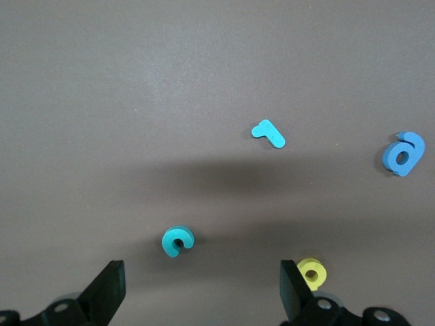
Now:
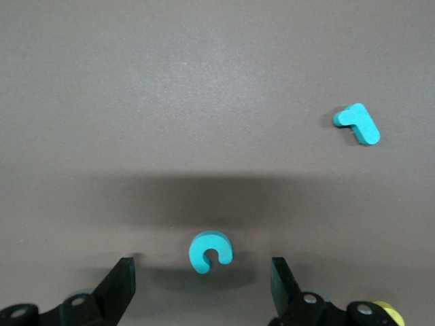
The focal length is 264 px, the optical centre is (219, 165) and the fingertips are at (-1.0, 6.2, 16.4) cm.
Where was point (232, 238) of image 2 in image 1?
[192, 229]
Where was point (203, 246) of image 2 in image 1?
[172, 237]
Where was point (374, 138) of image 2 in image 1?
[281, 143]
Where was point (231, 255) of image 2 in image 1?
[192, 242]
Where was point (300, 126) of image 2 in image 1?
[228, 140]
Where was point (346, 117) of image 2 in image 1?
[258, 131]
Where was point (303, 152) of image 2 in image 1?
[235, 156]
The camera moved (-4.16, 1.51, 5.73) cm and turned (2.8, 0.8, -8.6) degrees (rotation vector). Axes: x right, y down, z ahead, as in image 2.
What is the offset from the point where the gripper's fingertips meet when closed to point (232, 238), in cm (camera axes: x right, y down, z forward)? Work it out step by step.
Match in image 1: (192, 229)
Lens distortion: small
Without the rotation = (192, 229) rotated by (-2.8, -0.8, 8.6) degrees = (178, 238)
Parallax in x = 178 - 232 = -54 px
Pixels from centre = 178 - 219 = -41 px
Depth = (focal length * move right - pixels from centre * move ahead) / parallax = (264 * (-4.16) - (-41) * 5.73) / (-54) = (-1098.24 - (-234.93)) / (-54) = -863.31 / (-54) = 16.0 cm
Right of the camera = (x - centre x) * depth / focal length = (232 - 219) * 16.0 / 264 = 0.8 cm
Down from the camera = (y - centre y) * depth / focal length = (238 - 165) * 16.0 / 264 = 4.4 cm
Offset = (right, down, depth) - fingertips = (0.8, 4.4, 16.0) - (-1.0, 6.2, 16.4) = (1.8, -1.8, -0.4) cm
Between the fingers? maybe
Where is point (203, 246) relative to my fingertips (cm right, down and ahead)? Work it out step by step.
Match in image 1: (172, 237)
Lens distortion: small
Without the rotation = (172, 237) rotated by (-2.8, -0.8, 8.6) degrees = (156, 243)
Parallax in x = 156 - 203 = -47 px
Pixels from centre = 156 - 219 = -63 px
Depth = (focal length * move right - pixels from centre * move ahead) / parallax = (264 * (-4.16) - (-63) * 5.73) / (-47) = (-1098.24 - (-360.99)) / (-47) = -737.25 / (-47) = 15.7 cm
Right of the camera = (x - centre x) * depth / focal length = (203 - 219) * 15.7 / 264 = -1.0 cm
Down from the camera = (y - centre y) * depth / focal length = (246 - 165) * 15.7 / 264 = 4.8 cm
Offset = (right, down, depth) - fingertips = (-1.0, 4.8, 15.7) - (-1.0, 6.2, 16.4) = (0.0, -1.4, -0.7) cm
Between the fingers? maybe
